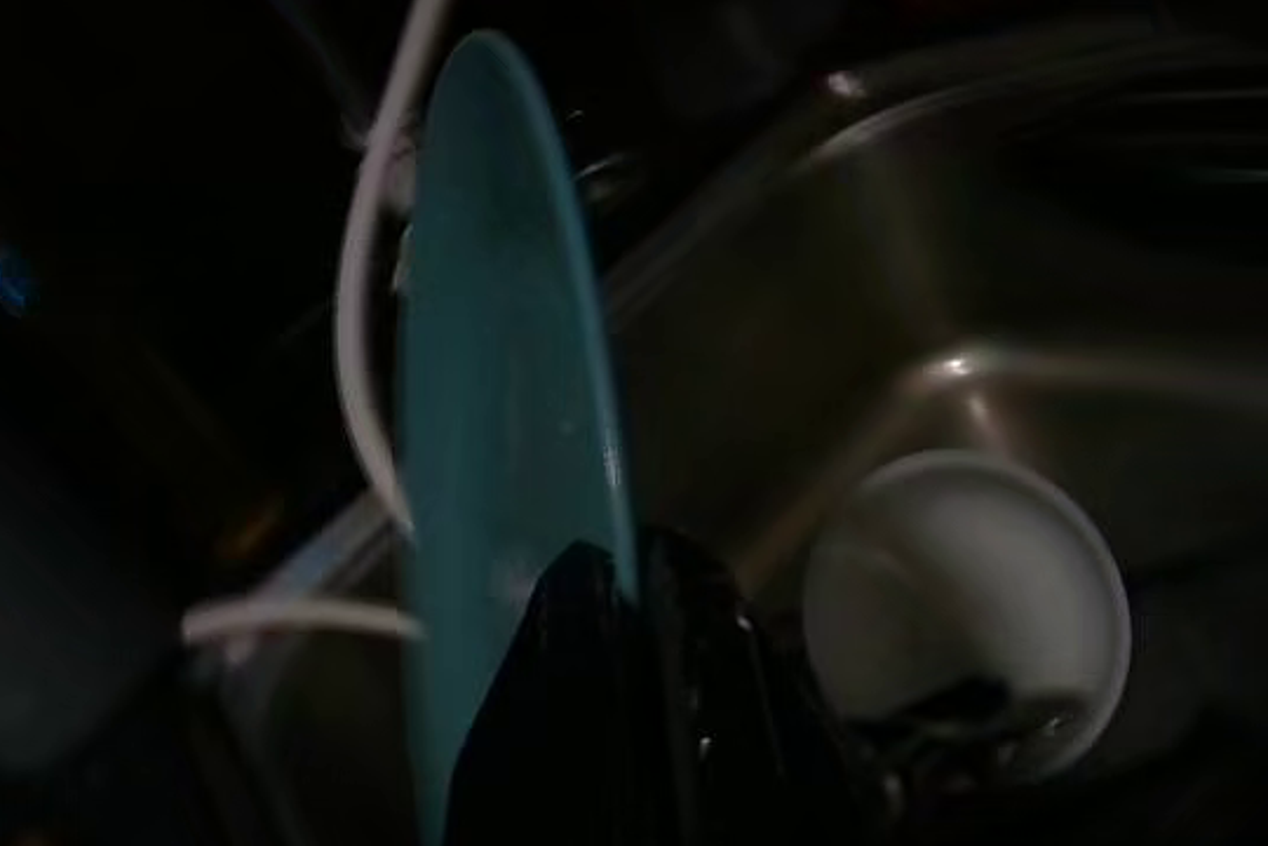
In this image, is the white bowl narrower than 70 millimetres? Write 1 for yes and 0 for no.
0

